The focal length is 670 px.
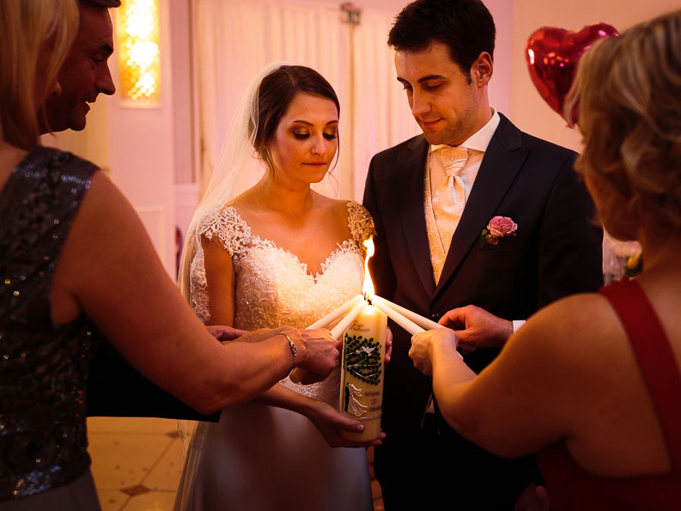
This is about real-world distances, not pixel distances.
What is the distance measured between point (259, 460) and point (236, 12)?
689 centimetres

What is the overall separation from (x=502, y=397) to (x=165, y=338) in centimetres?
64

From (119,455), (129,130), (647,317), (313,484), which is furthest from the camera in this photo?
(129,130)

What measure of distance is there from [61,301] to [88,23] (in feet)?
3.57

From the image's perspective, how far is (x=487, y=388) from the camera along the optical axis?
4.15ft

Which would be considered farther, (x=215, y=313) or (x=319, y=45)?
(x=319, y=45)

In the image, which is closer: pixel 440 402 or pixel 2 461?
pixel 2 461

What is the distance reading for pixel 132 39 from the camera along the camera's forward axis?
665 cm

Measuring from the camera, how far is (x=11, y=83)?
1.15m

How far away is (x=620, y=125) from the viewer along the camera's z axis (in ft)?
3.79

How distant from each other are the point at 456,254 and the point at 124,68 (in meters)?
5.39

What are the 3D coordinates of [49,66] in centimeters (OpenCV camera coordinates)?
(-56, -37, 128)

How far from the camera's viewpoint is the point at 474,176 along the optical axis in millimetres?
2566

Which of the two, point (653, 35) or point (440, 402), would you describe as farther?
point (440, 402)

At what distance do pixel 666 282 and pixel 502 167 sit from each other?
4.42 ft

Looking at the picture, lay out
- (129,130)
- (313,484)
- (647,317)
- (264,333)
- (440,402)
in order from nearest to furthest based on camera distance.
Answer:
1. (647,317)
2. (440,402)
3. (264,333)
4. (313,484)
5. (129,130)

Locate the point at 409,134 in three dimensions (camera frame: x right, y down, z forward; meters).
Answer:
(0.97, -1.72, 9.56)

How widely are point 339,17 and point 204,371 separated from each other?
828 centimetres

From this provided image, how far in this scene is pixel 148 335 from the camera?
125 cm

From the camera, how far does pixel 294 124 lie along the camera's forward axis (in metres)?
2.63

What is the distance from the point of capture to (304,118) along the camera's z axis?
263 cm

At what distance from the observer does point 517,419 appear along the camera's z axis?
1.21 m

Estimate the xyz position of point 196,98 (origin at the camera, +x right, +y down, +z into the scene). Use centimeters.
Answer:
(-174, -189, 799)
